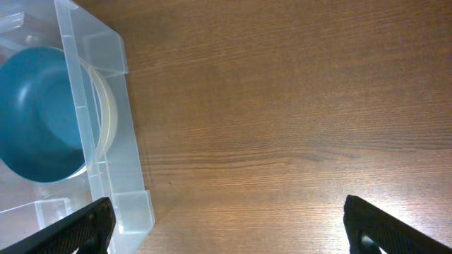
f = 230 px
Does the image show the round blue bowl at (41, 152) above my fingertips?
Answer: yes
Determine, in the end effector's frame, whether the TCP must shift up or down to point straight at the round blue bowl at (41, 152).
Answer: down
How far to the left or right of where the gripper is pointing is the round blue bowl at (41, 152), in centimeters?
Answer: 31.5 centimeters left
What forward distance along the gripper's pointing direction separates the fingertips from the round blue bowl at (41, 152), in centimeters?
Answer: 26.2 centimeters
